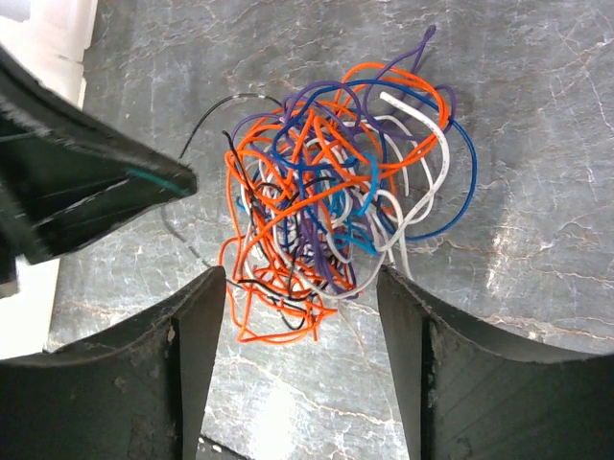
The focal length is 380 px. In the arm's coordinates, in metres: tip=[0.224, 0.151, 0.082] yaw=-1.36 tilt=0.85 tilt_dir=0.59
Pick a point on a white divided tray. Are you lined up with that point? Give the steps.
White divided tray: pixel (45, 34)
Spot straight below the gripper: (322, 264)
Gap right in the picture ~ -0.173 m
Gap up in the picture ~ 0.129 m
Picture right, in the arm's axes = (cos(yaw), sin(yaw)) = (cos(-1.36), sin(-1.36)) = (0.209, -0.978)
Picture up, in the arm's axes = (-sin(yaw), cos(yaw)) = (0.978, 0.209)
Move = gap right * picture right + gap up * picture up = -0.173 * (0.209, -0.978) + 0.129 * (0.978, 0.209) = (0.090, 0.196) m
Goal = tip + move = (0.224, 0.151) + (0.090, 0.196) = (0.314, 0.347) m
Length of the move = sqrt(0.090**2 + 0.196**2) = 0.216 m
Lined up (within 0.02 m)? 0.216 >= 0.02, so no
